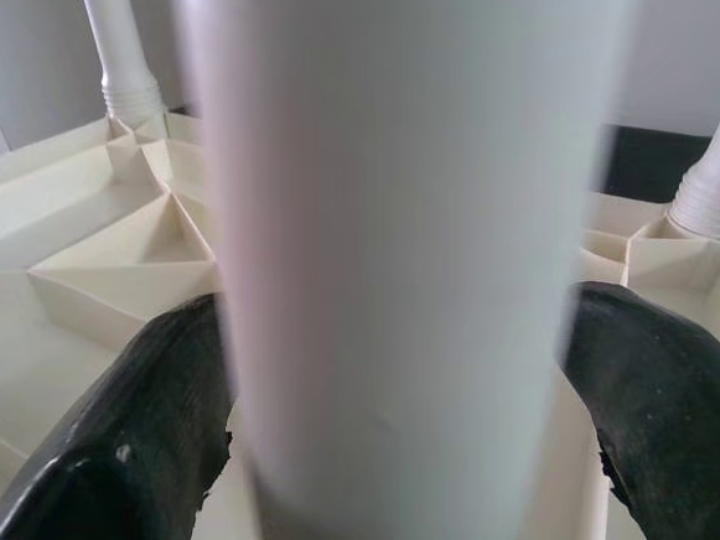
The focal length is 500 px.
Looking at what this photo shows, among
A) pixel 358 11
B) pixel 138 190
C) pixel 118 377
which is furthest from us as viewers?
pixel 138 190

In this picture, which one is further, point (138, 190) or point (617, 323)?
point (138, 190)

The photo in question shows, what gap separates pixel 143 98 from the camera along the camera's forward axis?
0.390 meters

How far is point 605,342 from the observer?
0.244 ft

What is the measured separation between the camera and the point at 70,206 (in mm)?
361

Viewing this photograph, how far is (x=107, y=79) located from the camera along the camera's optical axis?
0.384 meters

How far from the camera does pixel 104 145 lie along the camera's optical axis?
0.394 metres

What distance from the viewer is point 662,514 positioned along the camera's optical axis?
0.065 meters

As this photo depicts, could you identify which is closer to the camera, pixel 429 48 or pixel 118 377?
pixel 429 48

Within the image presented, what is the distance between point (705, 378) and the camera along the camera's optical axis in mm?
61

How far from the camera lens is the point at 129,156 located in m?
0.398

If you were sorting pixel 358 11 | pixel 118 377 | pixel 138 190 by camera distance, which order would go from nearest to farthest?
pixel 358 11 → pixel 118 377 → pixel 138 190

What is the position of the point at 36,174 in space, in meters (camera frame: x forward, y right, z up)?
(0.354, -0.230, 0.068)

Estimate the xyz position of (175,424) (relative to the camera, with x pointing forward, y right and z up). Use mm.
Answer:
(65, -24, -20)

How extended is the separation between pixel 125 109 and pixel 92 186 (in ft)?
0.220

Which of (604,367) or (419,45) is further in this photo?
(604,367)

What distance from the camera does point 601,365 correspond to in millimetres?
76

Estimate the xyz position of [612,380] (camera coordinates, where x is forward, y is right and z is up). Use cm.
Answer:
(7.4, 3.7, -1.6)

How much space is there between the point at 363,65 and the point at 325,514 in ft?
0.175

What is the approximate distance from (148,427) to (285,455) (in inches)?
0.69
